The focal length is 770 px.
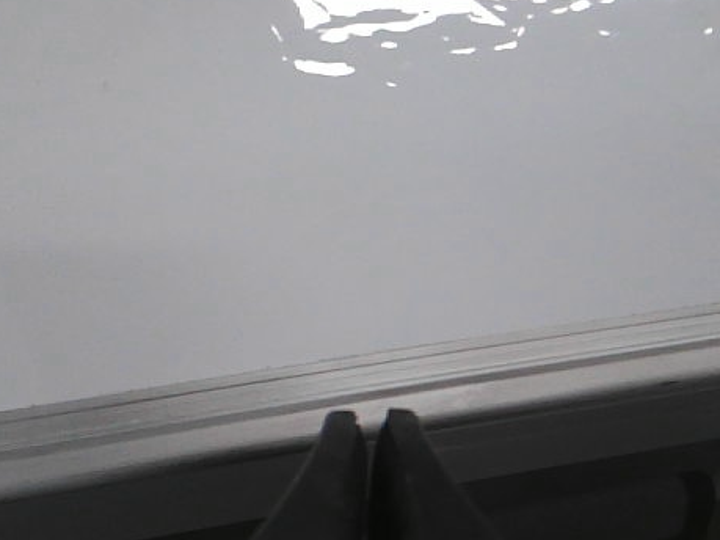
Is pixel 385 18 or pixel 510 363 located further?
pixel 385 18

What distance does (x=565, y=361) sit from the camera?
0.187m

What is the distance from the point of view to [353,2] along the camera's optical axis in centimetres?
20.7

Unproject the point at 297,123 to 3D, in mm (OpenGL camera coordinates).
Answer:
(-16, 38, -201)

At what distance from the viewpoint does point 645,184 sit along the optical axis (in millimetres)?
207

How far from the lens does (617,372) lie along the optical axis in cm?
18.5

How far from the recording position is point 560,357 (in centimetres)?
18.8

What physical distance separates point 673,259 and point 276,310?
106mm

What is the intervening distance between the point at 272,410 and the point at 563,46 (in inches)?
4.91

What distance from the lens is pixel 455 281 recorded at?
19.9 cm

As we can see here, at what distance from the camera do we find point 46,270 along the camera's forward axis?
0.191 meters

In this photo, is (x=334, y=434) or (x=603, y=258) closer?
(x=334, y=434)

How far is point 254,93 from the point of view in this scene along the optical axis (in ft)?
0.660

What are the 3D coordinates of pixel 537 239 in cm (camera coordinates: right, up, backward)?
(4.7, 0.8, -20.3)

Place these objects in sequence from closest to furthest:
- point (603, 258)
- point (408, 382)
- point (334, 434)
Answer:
point (334, 434)
point (408, 382)
point (603, 258)

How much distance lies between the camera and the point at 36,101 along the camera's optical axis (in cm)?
19.6

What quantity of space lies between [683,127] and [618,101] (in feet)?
0.063

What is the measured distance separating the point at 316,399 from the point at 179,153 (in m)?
0.072

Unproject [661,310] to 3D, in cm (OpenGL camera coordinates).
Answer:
(7.9, -1.0, -20.3)

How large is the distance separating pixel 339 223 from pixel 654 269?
3.32 inches

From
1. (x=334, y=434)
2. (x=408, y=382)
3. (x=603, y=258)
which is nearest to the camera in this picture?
(x=334, y=434)

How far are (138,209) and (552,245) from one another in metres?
0.107
